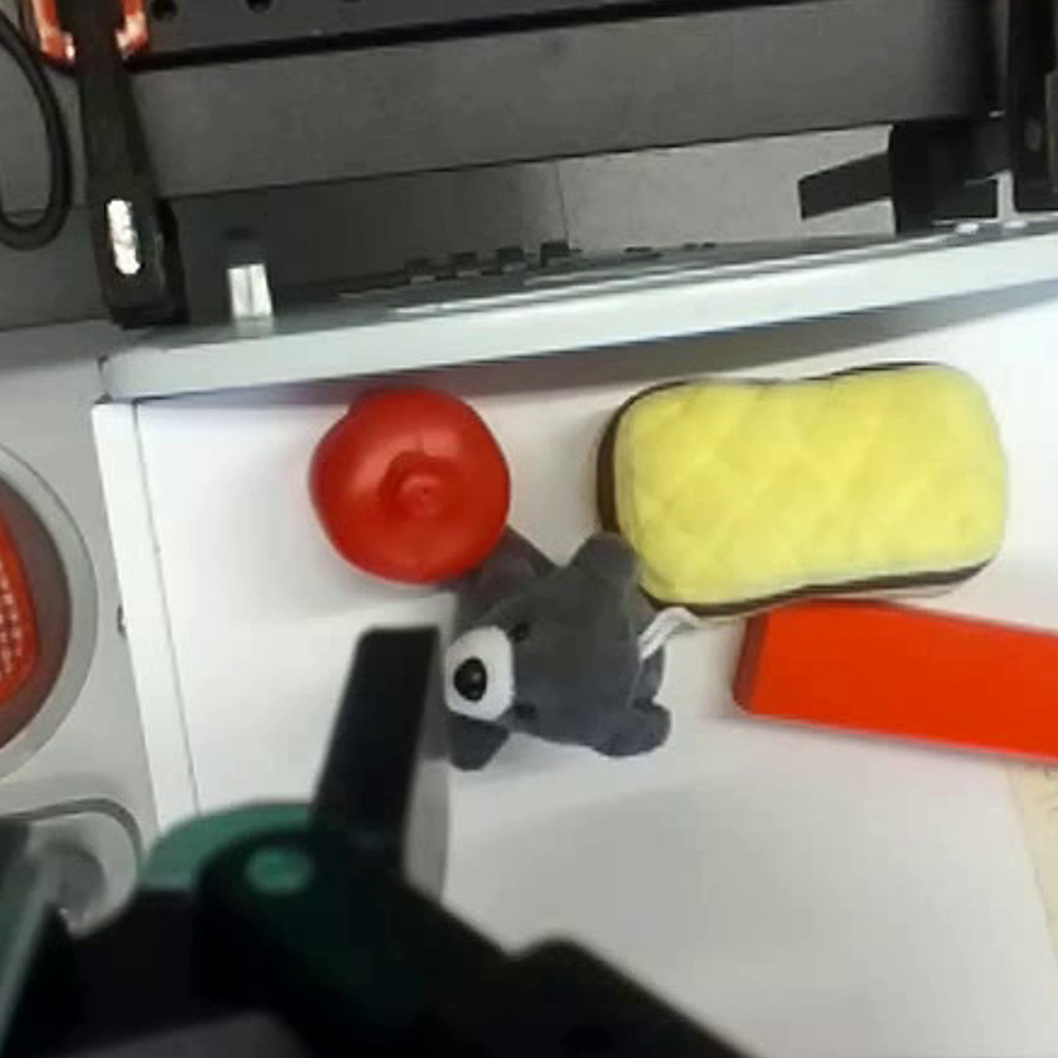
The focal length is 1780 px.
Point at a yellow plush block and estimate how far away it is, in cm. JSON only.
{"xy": [783, 485], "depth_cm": 35.9}
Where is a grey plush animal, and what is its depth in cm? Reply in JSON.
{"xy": [558, 625], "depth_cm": 35.3}
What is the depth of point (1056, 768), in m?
0.43
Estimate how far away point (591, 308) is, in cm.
34.7
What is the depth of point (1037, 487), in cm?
42.0
